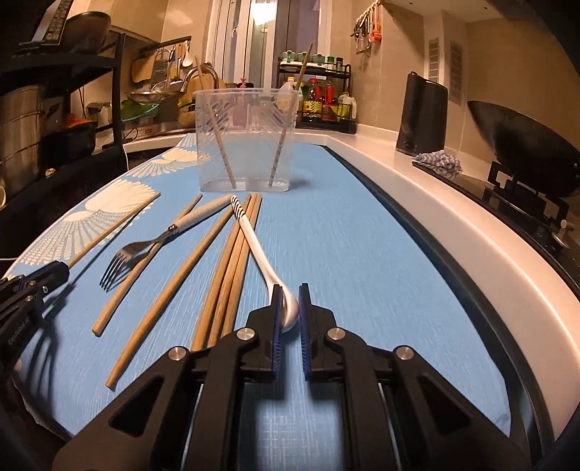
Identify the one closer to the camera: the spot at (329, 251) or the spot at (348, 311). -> The spot at (348, 311), I think.
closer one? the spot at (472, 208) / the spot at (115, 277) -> The spot at (115, 277), by the look of it.
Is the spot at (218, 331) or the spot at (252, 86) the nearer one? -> The spot at (218, 331), I think.
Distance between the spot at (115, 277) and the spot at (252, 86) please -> Estimated: 131.9 centimeters.
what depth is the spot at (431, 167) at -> Its depth is about 40.4 centimeters.
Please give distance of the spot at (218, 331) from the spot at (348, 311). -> About 8.4 centimeters apart.
